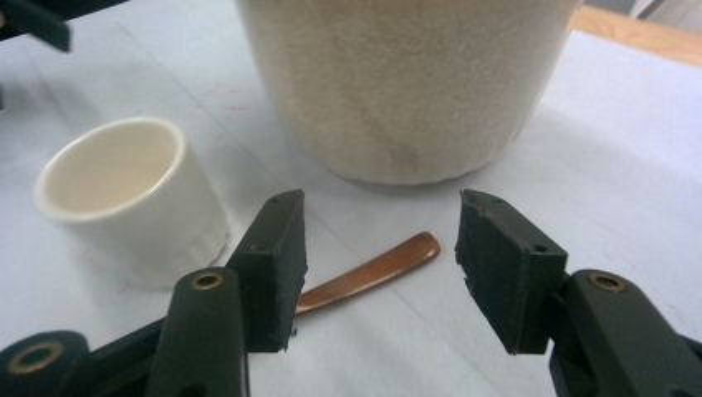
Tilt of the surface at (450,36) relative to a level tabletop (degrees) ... 87°
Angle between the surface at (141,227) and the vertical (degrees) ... 2°
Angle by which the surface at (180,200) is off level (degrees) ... 88°
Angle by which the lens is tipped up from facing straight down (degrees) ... 39°
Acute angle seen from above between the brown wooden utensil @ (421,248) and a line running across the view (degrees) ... 28°
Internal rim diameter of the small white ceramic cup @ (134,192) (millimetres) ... 58 mm
